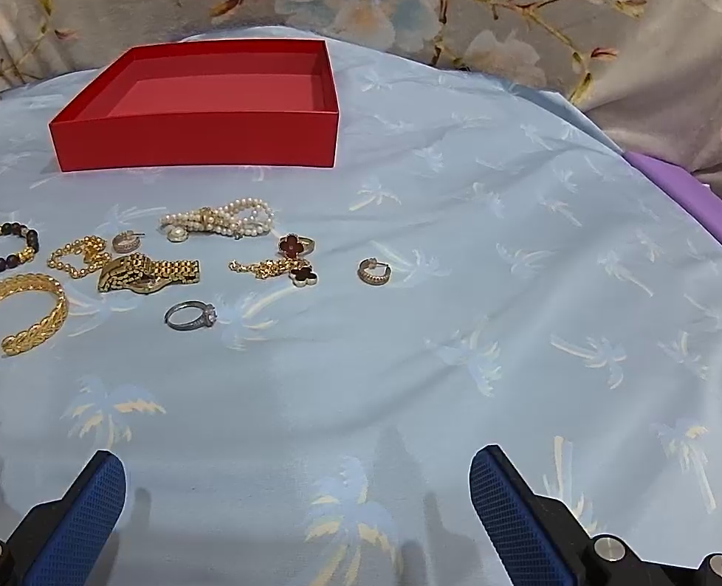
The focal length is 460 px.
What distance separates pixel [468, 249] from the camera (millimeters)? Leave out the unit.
288
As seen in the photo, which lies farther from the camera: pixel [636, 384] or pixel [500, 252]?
pixel [500, 252]
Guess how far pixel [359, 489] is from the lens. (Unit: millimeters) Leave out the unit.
147
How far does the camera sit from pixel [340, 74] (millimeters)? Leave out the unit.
519
